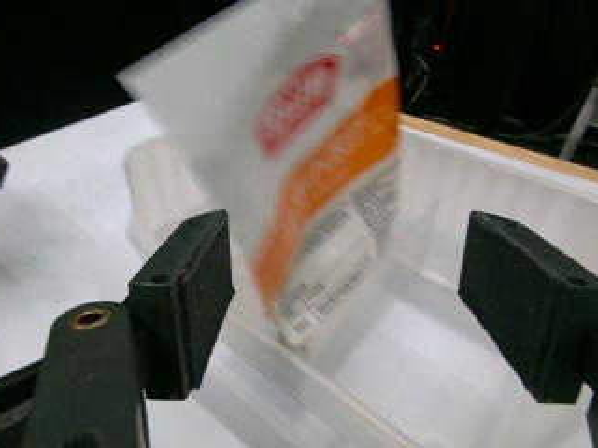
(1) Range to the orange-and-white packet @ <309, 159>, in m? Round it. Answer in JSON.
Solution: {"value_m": 0.17}
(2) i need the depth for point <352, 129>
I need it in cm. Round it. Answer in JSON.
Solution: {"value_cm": 18}
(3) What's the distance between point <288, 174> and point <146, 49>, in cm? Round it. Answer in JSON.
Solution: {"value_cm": 118}
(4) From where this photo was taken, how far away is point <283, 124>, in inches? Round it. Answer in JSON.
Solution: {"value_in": 6}
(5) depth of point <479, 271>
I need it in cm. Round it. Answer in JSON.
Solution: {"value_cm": 9}
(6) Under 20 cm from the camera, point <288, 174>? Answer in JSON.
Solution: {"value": true}
